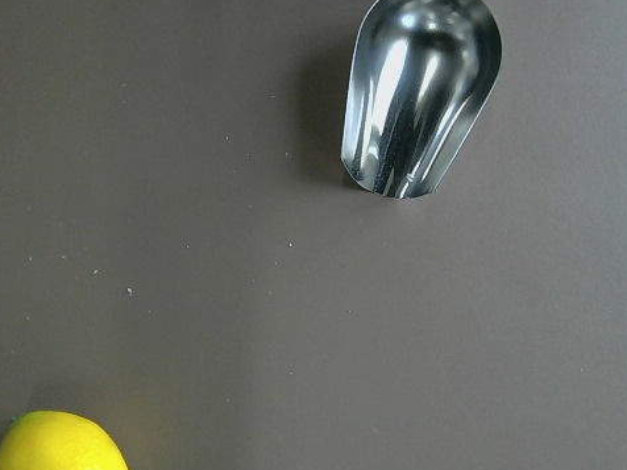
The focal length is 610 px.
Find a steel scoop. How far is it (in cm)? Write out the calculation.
Pixel: (416, 95)
Edges: (365, 16), (500, 35)
Size in the image = sqrt((500 - 365)**2 + (35 - 16)**2) = 136 px
Actual size ~ 8.8 cm
Depth = focal length * actual size / size in the image = 610 * 8.8 / 136 = 39.5 cm
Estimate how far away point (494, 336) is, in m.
0.416
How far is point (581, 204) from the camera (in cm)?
42.8
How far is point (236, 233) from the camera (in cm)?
42.1
